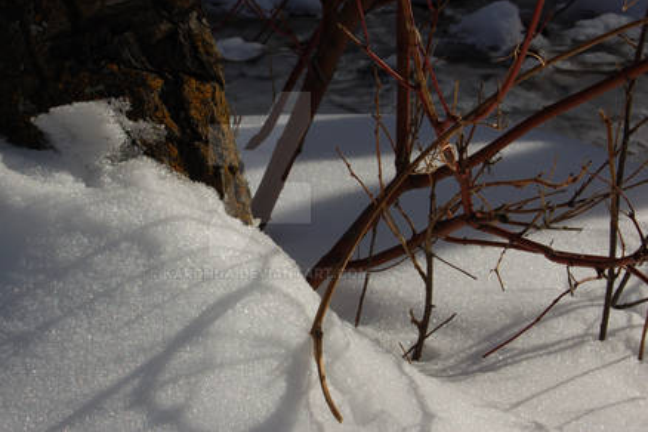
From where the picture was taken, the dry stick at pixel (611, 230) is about 1.66 m away.
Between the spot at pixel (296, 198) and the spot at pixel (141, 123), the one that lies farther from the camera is the spot at pixel (296, 198).
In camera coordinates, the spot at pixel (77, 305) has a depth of 1.43 m.
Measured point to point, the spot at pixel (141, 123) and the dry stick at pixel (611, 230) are 0.81 m apart.
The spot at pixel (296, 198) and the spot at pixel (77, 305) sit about 0.82 m from each other.
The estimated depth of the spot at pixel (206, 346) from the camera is 1.42 m.
